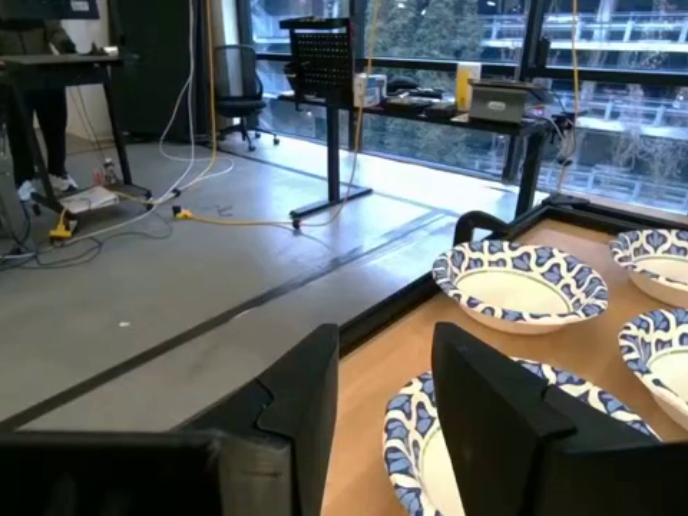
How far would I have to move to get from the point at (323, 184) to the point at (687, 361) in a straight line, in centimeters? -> About 327.0 cm apart.
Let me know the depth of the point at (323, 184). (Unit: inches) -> I'd say 141.6 in.
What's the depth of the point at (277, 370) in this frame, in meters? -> Maybe 0.079 m.
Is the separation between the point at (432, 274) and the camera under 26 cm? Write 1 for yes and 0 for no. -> 0
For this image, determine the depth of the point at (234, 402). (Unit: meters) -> Around 0.068 m.
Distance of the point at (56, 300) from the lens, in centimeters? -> The camera is 212.1 cm from the point at (56, 300).
